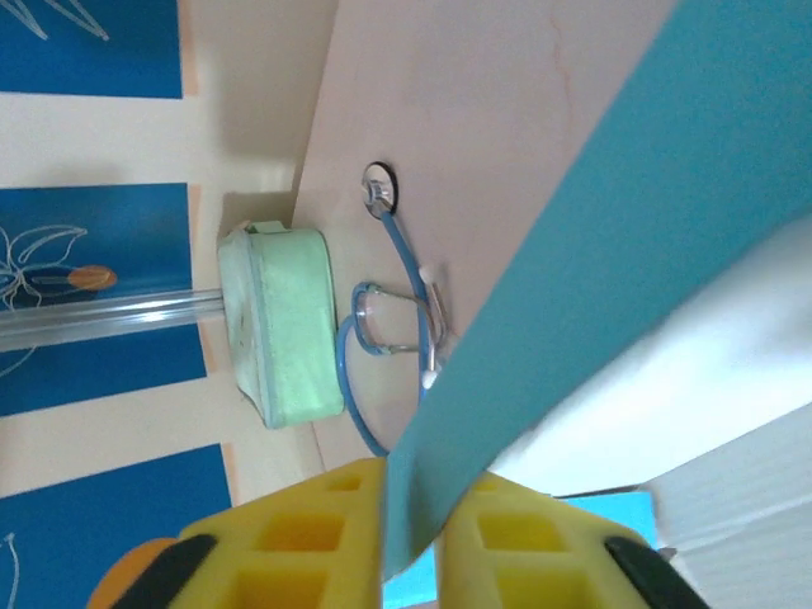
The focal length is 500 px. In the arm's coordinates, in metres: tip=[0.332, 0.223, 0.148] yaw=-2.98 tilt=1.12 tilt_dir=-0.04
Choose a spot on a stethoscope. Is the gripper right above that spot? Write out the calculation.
Stethoscope: pixel (378, 183)
Going straight down, the gripper lands at: (790, 366)
Error right in the image: about -0.301 m
Error up in the image: about 0.040 m
Image right, in the arm's axes = (cos(yaw), sin(yaw)) = (cos(-2.98), sin(-2.98)) = (-0.987, -0.161)
Image up, in the arm's axes = (-sin(yaw), cos(yaw)) = (0.161, -0.987)
Move = error right * image right + error up * image up = -0.301 * (-0.987, -0.161) + 0.040 * (0.161, -0.987) = (0.304, 0.009) m
New position = tip + move = (0.332, 0.223) + (0.304, 0.009) = (0.636, 0.232) m
Distance to move = sqrt(0.304^2 + 0.009^2) = 0.304 m
Lined up (within 0.02 m)? 0.304 >= 0.02, so no
